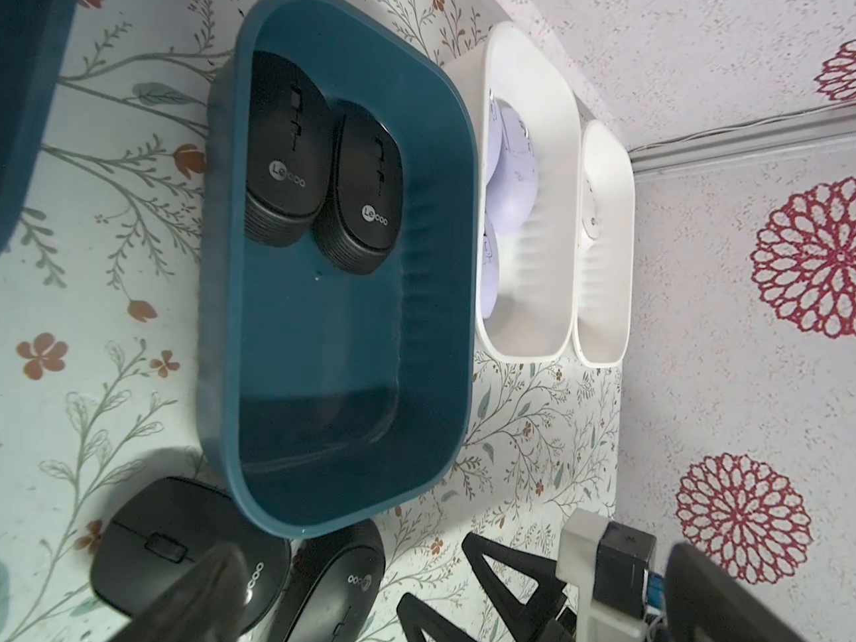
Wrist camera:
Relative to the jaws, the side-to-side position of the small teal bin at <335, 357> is 0.082 m left.
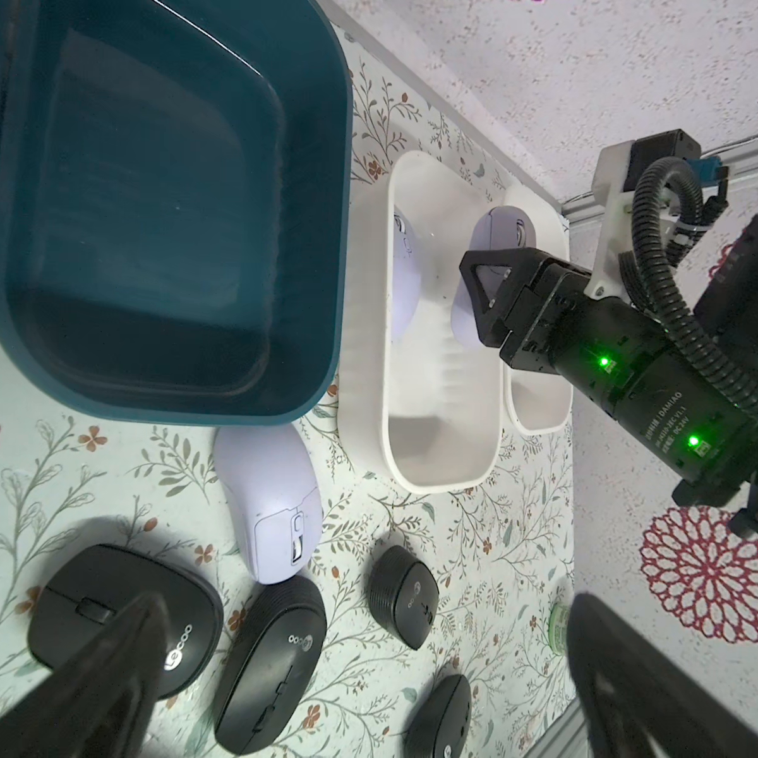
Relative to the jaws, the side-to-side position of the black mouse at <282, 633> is 0.057 m left.
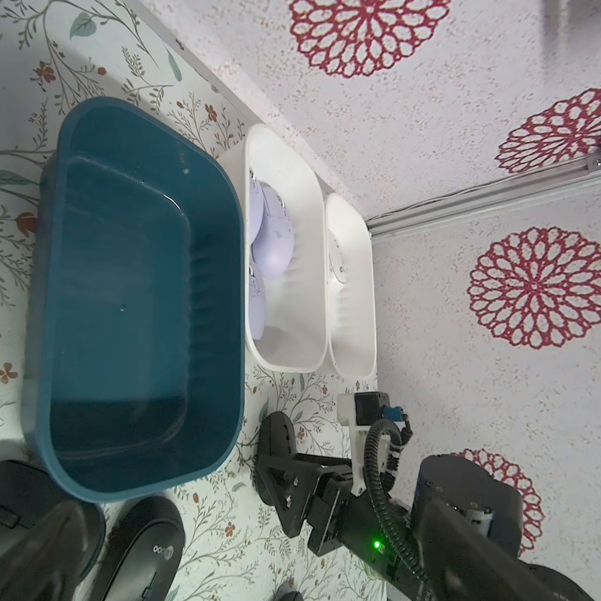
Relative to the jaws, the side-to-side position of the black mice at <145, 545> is 0.085 m left.
